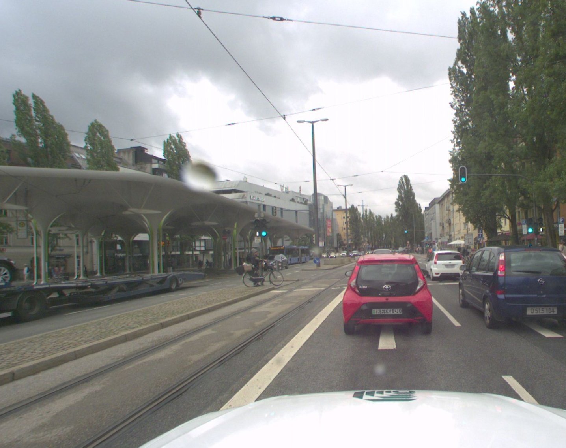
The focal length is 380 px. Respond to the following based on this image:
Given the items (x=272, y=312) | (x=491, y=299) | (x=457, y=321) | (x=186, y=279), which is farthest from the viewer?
(x=186, y=279)

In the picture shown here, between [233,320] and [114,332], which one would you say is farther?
[233,320]

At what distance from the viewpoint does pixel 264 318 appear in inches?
350

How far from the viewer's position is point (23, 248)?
2591 inches

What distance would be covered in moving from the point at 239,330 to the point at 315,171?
103ft

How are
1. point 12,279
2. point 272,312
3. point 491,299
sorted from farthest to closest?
point 12,279 > point 272,312 > point 491,299

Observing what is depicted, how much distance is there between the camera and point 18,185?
2740cm

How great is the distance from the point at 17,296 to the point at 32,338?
15.9ft

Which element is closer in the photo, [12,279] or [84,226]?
[12,279]

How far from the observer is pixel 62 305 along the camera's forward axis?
1341 cm

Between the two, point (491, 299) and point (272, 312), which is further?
point (272, 312)

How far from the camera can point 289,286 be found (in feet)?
58.7

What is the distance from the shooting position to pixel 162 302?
46.7ft

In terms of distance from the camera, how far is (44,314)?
12603mm

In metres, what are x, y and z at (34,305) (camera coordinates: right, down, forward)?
(-6.43, 2.24, 12.37)

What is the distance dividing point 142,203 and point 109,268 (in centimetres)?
4826

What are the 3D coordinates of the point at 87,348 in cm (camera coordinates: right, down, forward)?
(-292, 196, 692)

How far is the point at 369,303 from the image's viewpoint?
6307 mm

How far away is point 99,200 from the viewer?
119 ft

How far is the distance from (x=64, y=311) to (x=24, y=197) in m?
19.6

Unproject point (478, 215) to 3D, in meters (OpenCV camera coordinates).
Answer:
(23.49, -1.06, 41.86)

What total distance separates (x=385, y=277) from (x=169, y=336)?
14.0 feet

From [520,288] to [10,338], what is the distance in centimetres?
1003
